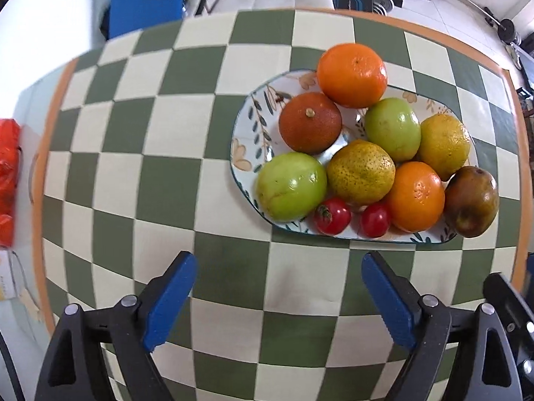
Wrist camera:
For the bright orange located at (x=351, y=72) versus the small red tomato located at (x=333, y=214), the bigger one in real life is the bright orange.
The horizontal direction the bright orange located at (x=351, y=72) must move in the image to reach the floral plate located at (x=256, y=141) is left.
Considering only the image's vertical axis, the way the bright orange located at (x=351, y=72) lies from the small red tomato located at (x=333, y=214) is up.
